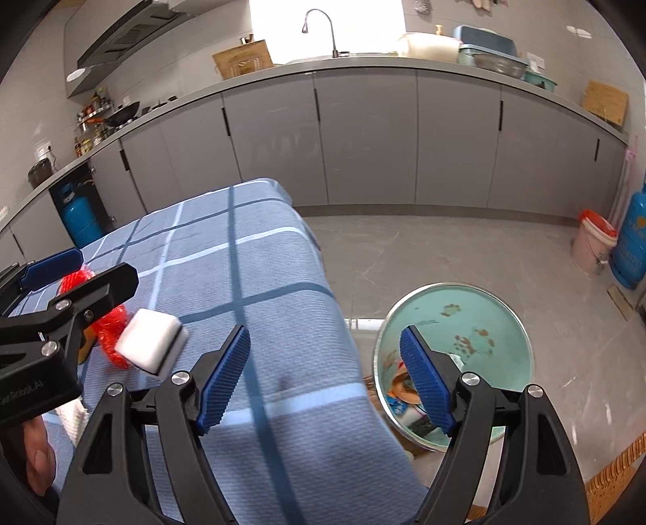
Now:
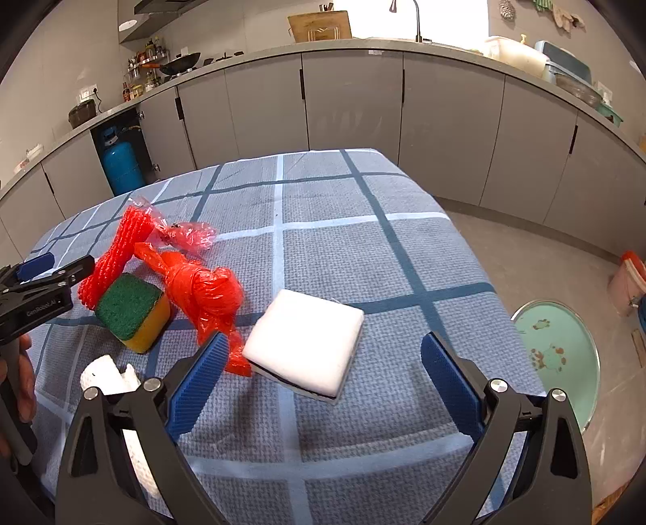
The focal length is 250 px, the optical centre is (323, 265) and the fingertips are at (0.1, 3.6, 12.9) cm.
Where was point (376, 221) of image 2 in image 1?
[226, 247]
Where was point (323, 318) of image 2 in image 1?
[152, 324]
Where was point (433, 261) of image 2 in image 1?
[259, 272]
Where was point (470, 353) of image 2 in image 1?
[262, 345]
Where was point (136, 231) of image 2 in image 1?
[72, 283]
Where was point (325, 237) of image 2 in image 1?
[188, 268]
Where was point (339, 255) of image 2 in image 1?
[192, 280]
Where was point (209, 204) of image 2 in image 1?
[126, 254]
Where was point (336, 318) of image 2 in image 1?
[158, 324]
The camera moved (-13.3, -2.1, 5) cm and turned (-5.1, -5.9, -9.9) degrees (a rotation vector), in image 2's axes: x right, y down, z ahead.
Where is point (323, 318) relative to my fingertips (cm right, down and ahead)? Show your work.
Match in image 1: (152, 324)
Lens distortion: too large to triangulate
Depth ~ 13.9 cm
Right of the camera = (x - centre x) * depth / focal length = (323 - 323) * 13.9 / 250 = 0.0 cm
Down from the camera = (y - centre y) * depth / focal length = (318 - 265) * 13.9 / 250 = 2.9 cm
From the fingertips = (right, down, depth) - fingertips = (0.0, 2.9, 13.9) - (0.1, 3.6, 12.9) = (-0.1, -0.7, 1.0) cm
Would the fingertips close on that exact spot? maybe
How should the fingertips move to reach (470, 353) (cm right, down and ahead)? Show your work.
Match in image 1: (262, 345)
Lens distortion: too large to triangulate
Depth ~ 13.8 cm
Right of the camera ~ 9.8 cm
Down from the camera ~ 5.8 cm
From the fingertips = (right, down, depth) - fingertips = (9.8, 5.8, 13.8) - (0.1, 3.6, 12.9) = (9.7, 2.2, 0.9) cm
Would the fingertips close on that exact spot? no
